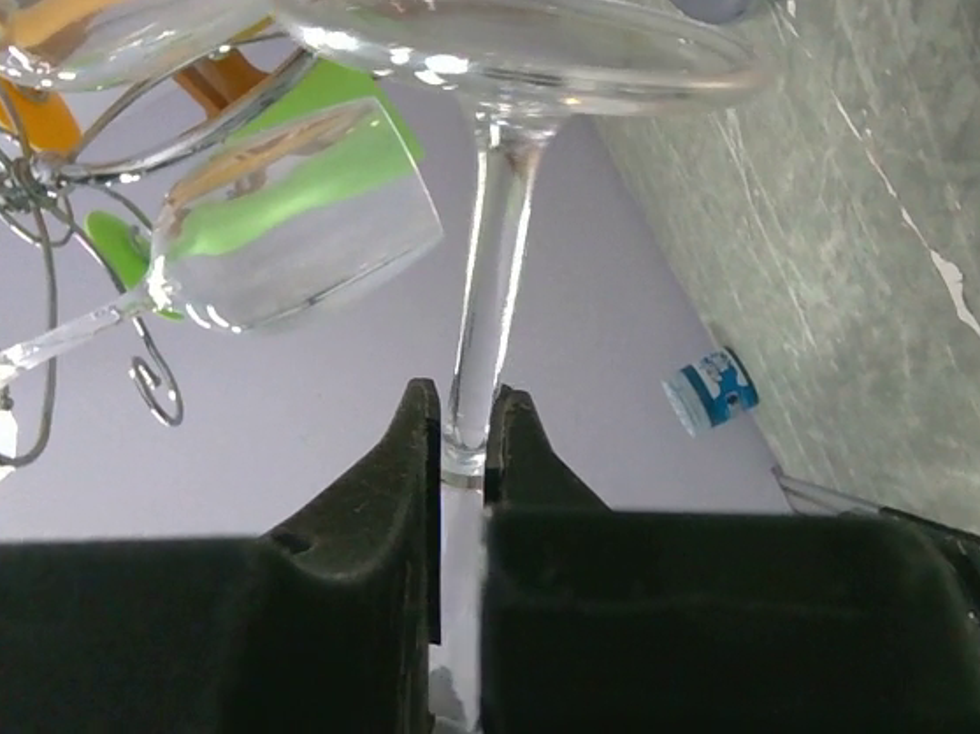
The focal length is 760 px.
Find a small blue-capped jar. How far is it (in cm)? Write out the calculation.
Position in the image: (710, 390)
Opposite edges: (695, 363), (727, 422)
Size in the image = sqrt((727 - 695)^2 + (422 - 363)^2) = 67 px
Real size ≈ 6.2 cm
Depth = focal length * real size / size in the image = 760 * 6.2 / 67 = 70.3 cm
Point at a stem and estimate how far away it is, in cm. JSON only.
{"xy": [513, 141], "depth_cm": 10.6}
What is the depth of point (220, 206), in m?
0.245
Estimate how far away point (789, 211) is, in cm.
42.1
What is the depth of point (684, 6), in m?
0.359
